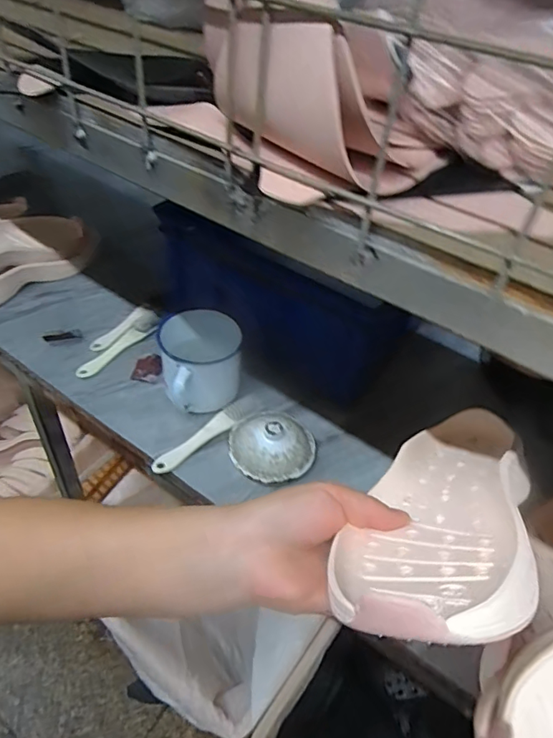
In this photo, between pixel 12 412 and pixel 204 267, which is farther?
pixel 12 412

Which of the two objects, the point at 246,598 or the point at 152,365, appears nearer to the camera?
the point at 246,598

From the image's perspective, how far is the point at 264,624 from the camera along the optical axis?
88.2cm

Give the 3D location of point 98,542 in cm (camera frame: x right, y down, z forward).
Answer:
(-10.7, 10.4, 29.8)

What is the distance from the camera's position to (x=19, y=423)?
148.2 centimetres

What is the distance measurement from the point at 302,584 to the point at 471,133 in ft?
0.87

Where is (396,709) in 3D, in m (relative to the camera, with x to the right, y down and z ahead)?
(0.202, 0.571, 0.831)

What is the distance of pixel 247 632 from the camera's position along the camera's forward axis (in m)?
1.05

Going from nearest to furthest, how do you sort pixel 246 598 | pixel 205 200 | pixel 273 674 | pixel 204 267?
pixel 246 598
pixel 205 200
pixel 204 267
pixel 273 674

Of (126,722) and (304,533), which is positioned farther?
(126,722)

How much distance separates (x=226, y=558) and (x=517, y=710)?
18.1 centimetres

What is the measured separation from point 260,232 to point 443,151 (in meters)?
0.12

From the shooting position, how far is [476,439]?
0.42 m

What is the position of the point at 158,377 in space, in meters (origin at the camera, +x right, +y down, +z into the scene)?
(-0.163, 0.012, 0.689)

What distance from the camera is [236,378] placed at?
694 mm

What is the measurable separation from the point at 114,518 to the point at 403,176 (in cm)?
26.2

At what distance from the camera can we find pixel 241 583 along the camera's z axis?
27.1cm

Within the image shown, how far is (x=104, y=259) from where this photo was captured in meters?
0.86

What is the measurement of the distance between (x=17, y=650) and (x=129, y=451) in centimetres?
106.9

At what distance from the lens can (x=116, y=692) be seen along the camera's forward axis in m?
1.25

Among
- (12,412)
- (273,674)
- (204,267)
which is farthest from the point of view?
(12,412)

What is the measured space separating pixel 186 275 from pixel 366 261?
0.51 metres

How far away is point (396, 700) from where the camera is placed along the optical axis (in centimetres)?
83.7
